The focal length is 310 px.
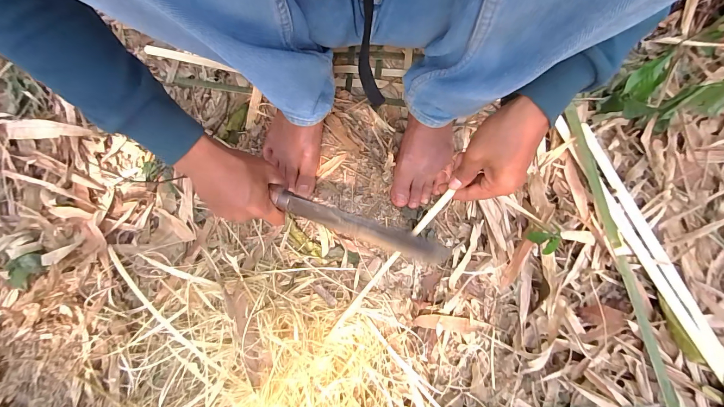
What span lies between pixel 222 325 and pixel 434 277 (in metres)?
0.314

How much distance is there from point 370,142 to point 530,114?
258 millimetres

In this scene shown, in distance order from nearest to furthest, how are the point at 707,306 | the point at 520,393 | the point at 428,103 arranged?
the point at 428,103 < the point at 520,393 < the point at 707,306

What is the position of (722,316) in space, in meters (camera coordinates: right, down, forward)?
(0.615, 0.193, 0.524)

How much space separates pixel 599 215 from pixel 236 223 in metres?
0.603

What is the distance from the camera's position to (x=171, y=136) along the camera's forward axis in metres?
0.316

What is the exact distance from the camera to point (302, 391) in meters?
0.429

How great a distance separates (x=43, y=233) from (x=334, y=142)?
18.84 inches

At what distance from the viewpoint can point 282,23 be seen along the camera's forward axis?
0.902ft

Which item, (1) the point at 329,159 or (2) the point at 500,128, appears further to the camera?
(1) the point at 329,159

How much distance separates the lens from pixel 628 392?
1.571 feet

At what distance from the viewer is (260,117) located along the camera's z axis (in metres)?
0.508

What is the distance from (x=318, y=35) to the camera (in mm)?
356

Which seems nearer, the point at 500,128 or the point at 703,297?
the point at 500,128

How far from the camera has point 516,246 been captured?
487 mm

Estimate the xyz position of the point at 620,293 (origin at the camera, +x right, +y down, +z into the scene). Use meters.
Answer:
(0.427, 0.149, 0.506)

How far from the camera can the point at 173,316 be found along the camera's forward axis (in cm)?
44.6

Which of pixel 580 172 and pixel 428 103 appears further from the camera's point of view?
pixel 580 172

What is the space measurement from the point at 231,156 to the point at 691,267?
770mm

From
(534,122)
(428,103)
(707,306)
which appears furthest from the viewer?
(707,306)

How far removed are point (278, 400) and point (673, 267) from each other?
2.224 feet

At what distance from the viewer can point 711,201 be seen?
1.754ft

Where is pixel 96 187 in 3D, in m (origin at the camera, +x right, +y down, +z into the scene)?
(-0.427, -0.026, 0.493)
